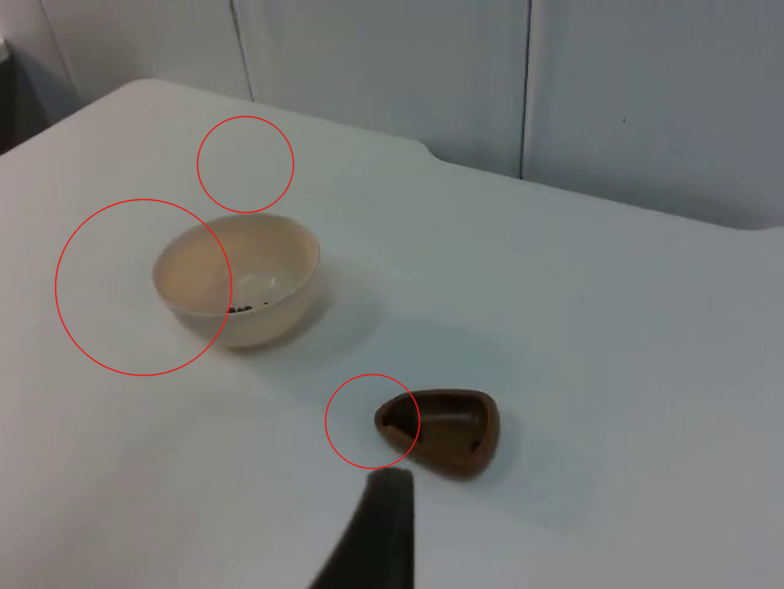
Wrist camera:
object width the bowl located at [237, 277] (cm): 13.9
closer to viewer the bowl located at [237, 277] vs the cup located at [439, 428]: cup
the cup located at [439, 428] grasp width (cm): 8.9
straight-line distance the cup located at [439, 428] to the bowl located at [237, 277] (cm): 26.4
